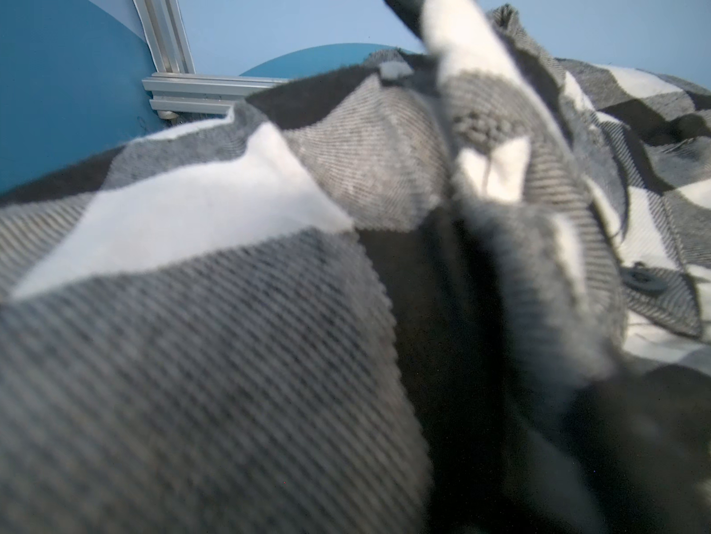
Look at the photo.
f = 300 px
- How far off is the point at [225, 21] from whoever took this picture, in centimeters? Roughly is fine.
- 33 centimeters
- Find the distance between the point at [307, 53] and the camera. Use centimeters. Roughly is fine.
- 35 centimeters
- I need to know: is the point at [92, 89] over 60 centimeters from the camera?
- No
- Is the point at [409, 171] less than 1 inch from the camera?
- No
